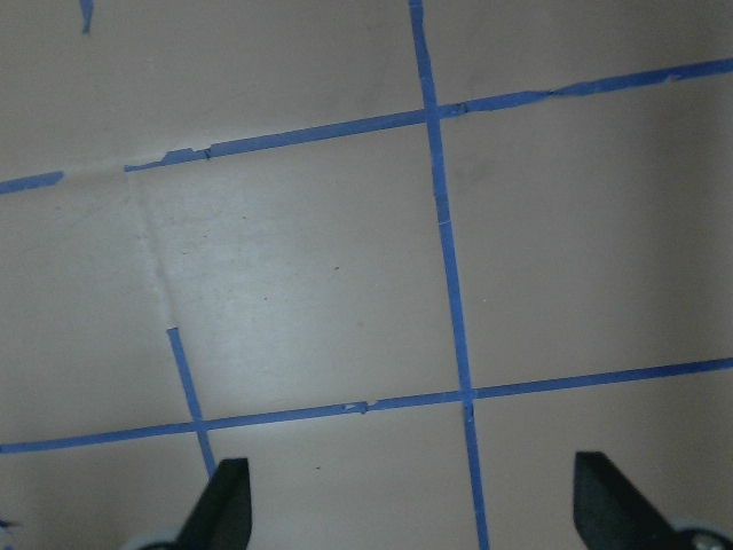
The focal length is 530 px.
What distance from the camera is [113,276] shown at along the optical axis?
0.459 m

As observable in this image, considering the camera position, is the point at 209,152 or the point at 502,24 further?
the point at 209,152

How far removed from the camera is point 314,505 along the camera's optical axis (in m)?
0.511

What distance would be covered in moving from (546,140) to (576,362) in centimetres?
19.0

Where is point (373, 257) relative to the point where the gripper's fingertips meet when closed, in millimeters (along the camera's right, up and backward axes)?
(-8, 72, -282)

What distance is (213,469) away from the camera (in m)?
0.506

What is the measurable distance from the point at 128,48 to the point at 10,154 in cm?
13.5

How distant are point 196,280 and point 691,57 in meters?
0.423

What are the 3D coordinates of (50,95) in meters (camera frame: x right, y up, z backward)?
(-0.252, 0.142, -0.420)

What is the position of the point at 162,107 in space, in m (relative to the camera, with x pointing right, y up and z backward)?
(-0.163, 0.132, -0.418)

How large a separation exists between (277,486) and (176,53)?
0.389m

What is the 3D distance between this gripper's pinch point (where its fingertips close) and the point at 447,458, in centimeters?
35.3

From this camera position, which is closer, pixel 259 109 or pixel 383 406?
pixel 259 109

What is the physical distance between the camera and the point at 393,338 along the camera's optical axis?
1.512ft

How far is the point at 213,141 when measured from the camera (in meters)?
0.423

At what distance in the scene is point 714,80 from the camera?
39.1 cm

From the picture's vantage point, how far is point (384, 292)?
450 millimetres

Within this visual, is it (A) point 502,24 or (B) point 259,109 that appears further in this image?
(B) point 259,109

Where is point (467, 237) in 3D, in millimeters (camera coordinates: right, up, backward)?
(80, 30, -433)

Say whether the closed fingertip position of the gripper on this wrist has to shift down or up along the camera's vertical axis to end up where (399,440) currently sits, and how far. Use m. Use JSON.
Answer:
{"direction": "down", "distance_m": 0.094}

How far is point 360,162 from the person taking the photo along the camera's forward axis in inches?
16.60

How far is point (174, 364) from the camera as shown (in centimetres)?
47.9

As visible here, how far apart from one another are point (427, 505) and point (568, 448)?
0.463ft

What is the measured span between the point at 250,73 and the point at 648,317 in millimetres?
377

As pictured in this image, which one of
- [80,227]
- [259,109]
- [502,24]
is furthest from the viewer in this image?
[80,227]

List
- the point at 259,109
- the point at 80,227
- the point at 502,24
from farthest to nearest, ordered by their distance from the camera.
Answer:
the point at 80,227 > the point at 259,109 > the point at 502,24

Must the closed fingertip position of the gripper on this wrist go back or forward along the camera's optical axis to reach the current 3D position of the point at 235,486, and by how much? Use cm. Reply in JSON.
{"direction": "back", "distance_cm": 3.0}
